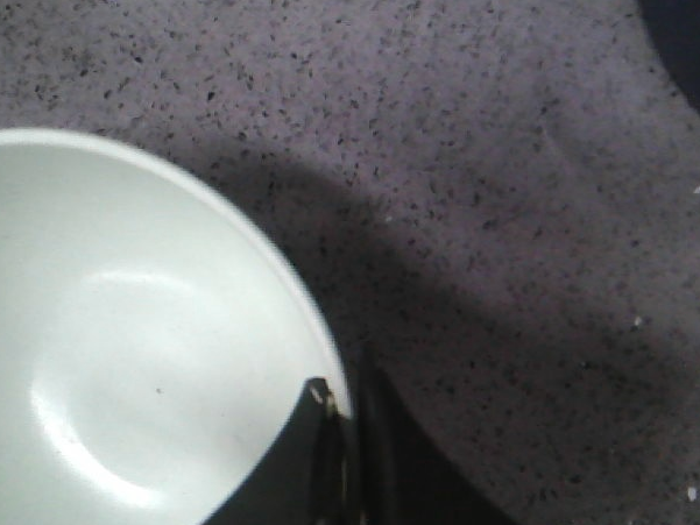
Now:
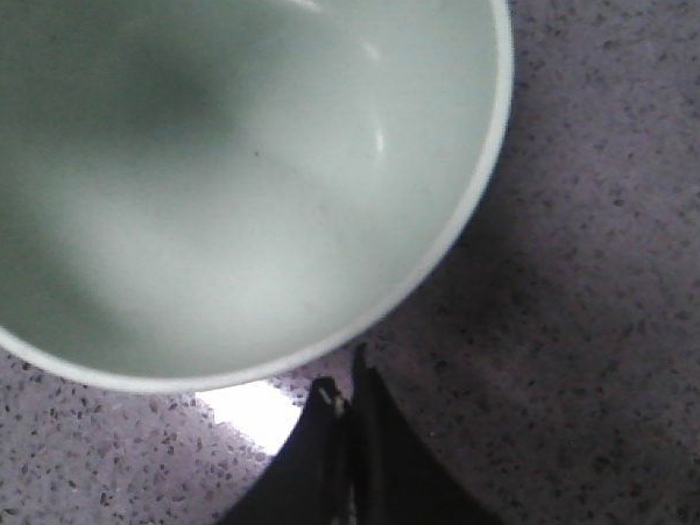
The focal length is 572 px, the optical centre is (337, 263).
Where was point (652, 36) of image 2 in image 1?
[527, 213]
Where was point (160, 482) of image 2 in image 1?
out of view
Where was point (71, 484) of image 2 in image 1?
out of view
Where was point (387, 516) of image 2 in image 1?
on the gripper
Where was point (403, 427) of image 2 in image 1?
on the gripper
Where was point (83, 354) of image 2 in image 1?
out of view
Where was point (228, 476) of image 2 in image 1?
out of view
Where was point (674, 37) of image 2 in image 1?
[547, 212]
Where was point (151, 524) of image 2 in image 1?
out of view
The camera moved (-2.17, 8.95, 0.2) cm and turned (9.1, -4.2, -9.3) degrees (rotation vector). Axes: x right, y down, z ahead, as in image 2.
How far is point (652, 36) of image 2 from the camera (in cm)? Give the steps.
Match in image 1: (527, 213)
Lens distortion: small
Corrected for the turn = (527, 213) rotated by (-9.1, 4.2, 9.3) degrees = (574, 339)
Shift in y = 339 - 36 = 303 px
Pixels from centre = 339 - 263 = 76 px
Depth = (focal length · move down - pixels from centre · move ahead) / shift = (572 · 8.95 - 76 · 0.2) / 303 = (5119.4 - 15.2) / 303 = 5104.2 / 303 = 16.8 cm
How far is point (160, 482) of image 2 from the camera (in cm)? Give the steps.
Match in image 1: out of view, so can't triangulate
Depth by eye ≈ 15.9 cm
